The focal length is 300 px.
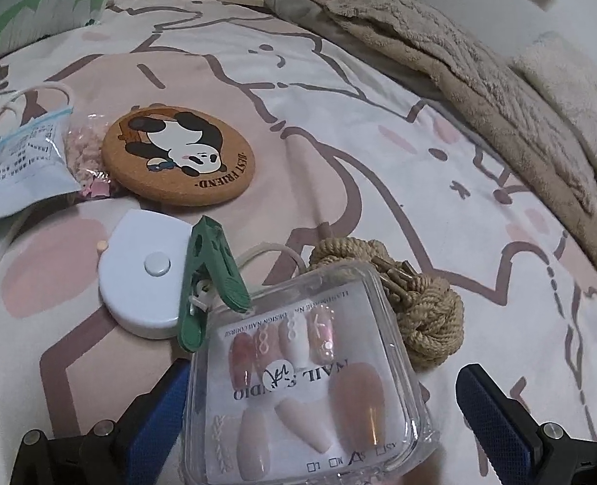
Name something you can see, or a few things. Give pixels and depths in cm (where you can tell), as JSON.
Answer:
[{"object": "clear nail case", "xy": [307, 402]}, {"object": "green clip", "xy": [222, 269], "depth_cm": 9.2}]

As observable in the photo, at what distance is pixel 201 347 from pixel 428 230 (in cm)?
16.8

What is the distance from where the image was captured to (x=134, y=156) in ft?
0.45

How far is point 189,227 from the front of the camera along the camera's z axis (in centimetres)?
12.4

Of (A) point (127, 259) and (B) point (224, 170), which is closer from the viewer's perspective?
(A) point (127, 259)

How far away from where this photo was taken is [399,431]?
0.209 feet

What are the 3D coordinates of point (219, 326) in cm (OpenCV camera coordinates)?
(-2.9, 3.0, 10.5)

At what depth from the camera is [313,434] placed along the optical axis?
0.231 ft

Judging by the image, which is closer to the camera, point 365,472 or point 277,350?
point 365,472

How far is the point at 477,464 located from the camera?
0.09 meters

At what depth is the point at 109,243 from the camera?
106 millimetres

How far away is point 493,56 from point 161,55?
0.61 meters

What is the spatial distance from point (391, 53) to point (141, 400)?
592 mm

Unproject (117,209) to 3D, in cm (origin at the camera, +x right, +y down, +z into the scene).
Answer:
(-8.9, -1.9, 13.0)

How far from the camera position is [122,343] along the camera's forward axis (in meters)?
0.09

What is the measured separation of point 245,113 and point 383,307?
0.636 ft

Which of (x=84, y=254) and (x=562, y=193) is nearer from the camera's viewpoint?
(x=84, y=254)

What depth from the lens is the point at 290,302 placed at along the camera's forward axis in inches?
4.01
